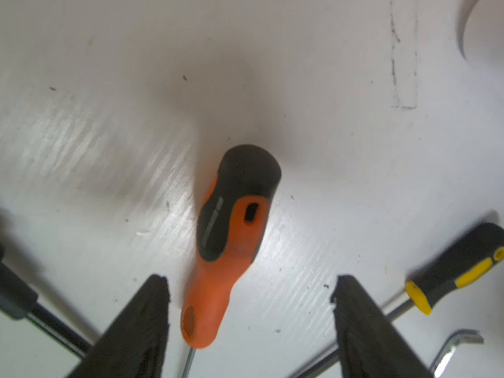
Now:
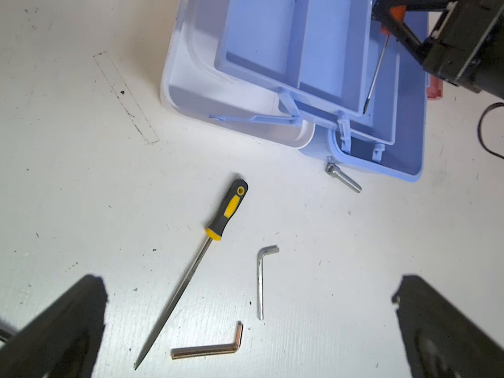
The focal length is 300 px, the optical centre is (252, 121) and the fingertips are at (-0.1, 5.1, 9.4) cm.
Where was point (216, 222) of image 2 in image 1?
[431, 281]
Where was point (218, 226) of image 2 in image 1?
[436, 290]
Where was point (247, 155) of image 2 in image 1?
out of view
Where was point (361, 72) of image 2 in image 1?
out of view
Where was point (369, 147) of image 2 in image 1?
out of view
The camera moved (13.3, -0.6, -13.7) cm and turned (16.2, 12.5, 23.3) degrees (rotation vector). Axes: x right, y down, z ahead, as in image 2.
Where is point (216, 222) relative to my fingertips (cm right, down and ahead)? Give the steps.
In image 1: (431, 281)
Lens distortion: small
Without the rotation = (431, 281) rotated by (-16.2, -12.5, -23.3) degrees = (438, 296)
Disparity in x = 438 - 216 = 222 px
Pixels from centre = 438 - 252 = 186 px
Depth = (focal length * move right - pixels from centre * move ahead) / disparity = (300 * 13.3 - 186 * (-13.7)) / 222 = (3990 - (-2548.2)) / 222 = 6538.2 / 222 = 29.5 cm
Right of the camera ~ -3.6 cm
Down from the camera ~ 9.3 cm
From the fingertips = (right, down, depth) - fingertips = (-3.6, 9.3, 29.5) - (-0.1, 5.1, 9.4) = (-3.5, 4.2, 20.1) cm
Between the fingers? no
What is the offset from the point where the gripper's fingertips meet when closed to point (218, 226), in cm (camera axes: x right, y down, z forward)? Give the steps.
In image 1: (436, 290)
Lens distortion: small
Without the rotation = (436, 290) rotated by (-16.2, -12.5, -23.3) degrees = (447, 303)
Disparity in x = 447 - 218 = 229 px
Pixels from centre = 447 - 252 = 195 px
Depth = (focal length * move right - pixels from centre * move ahead) / disparity = (300 * 13.3 - 195 * (-13.7)) / 229 = (3990 - (-2671.5)) / 229 = 6661.5 / 229 = 29.1 cm
Right of the camera ~ -3.3 cm
Down from the camera ~ 9.4 cm
From the fingertips = (right, down, depth) - fingertips = (-3.3, 9.4, 29.1) - (-0.1, 5.1, 9.4) = (-3.2, 4.3, 19.7) cm
Between the fingers? no
